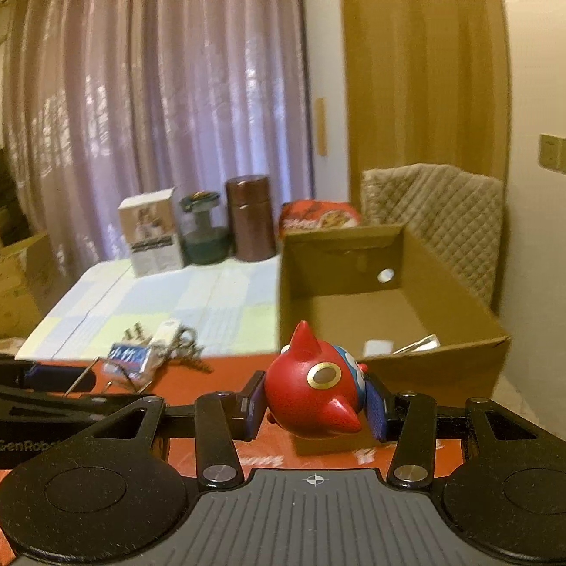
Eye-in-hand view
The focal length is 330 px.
Prompt: Find the distance between the cardboard box at (147, 219) and the camera. Use cm. Number only.
Response: 66.5

Prompt: Check whether the width of the brown canister at (251, 224) is under 20 cm. (yes/no)
Response: yes

Prompt: How far away from the viewer does the brown canister at (251, 224) sit (cm)? Number only.
Response: 72.0

